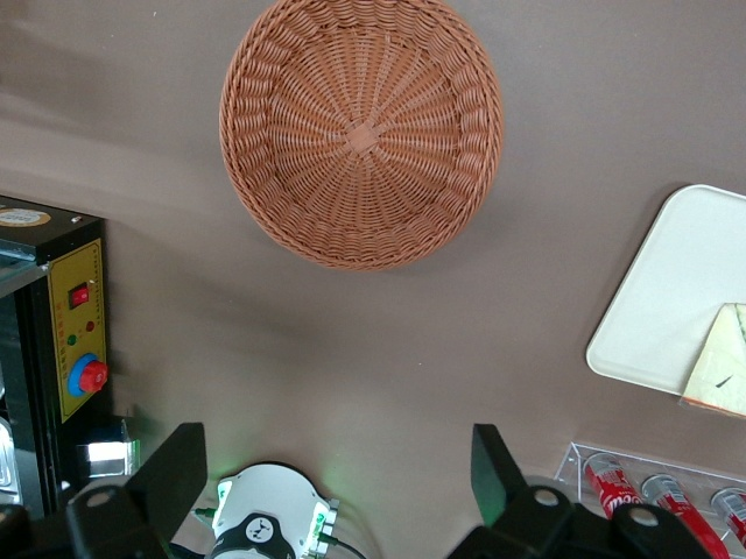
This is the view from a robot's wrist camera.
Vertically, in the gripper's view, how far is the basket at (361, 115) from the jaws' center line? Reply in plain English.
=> Approximately 181 mm up.
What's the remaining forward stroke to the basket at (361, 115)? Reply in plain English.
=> Still 369 mm.
